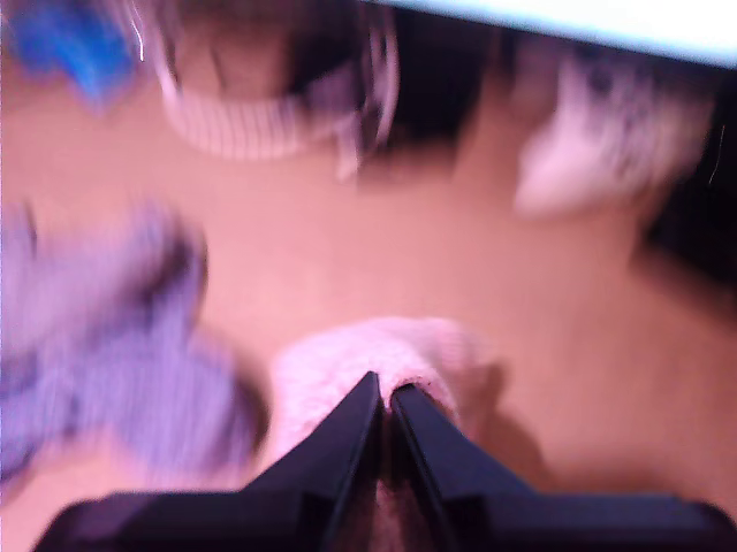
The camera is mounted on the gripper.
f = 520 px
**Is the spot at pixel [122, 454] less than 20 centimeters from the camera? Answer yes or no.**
No

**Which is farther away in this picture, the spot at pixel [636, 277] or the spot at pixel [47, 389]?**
The spot at pixel [636, 277]

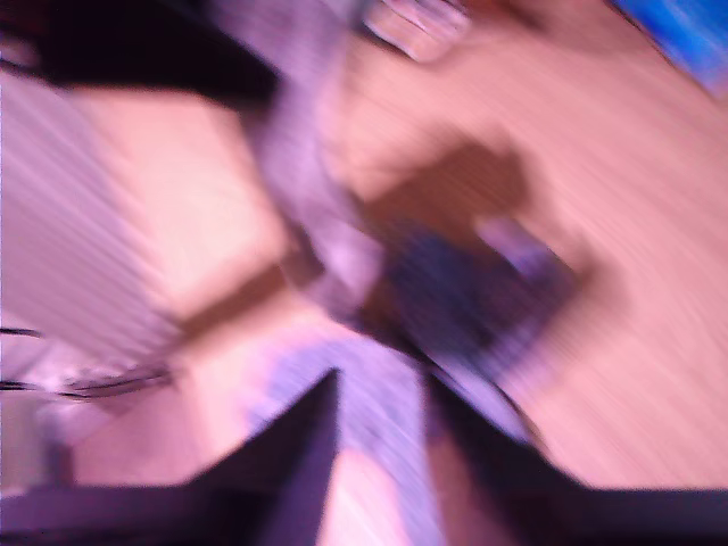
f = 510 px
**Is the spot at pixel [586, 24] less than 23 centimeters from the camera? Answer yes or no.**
No

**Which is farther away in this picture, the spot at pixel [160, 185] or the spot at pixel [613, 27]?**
The spot at pixel [160, 185]

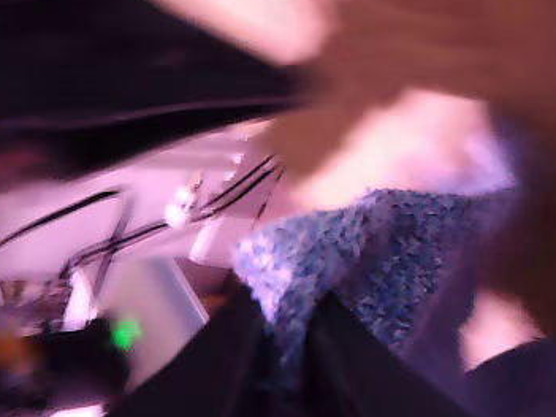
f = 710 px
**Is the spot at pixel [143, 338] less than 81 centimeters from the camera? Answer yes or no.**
Yes

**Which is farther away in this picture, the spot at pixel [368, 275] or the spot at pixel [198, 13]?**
The spot at pixel [198, 13]

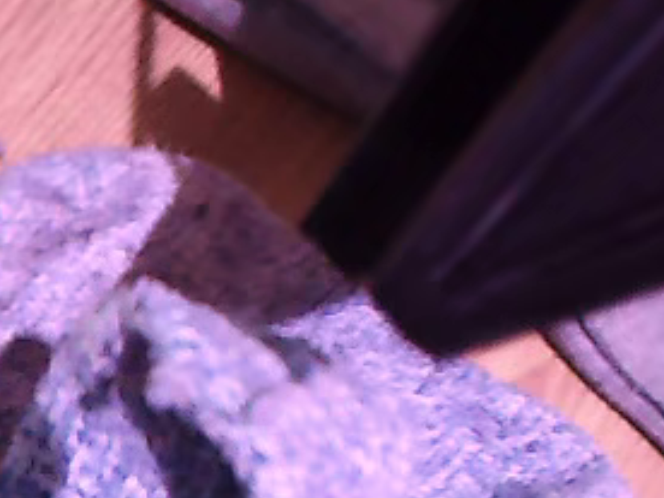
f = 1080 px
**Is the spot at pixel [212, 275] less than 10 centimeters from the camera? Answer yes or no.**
No

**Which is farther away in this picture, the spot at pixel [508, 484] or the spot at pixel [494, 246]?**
The spot at pixel [508, 484]

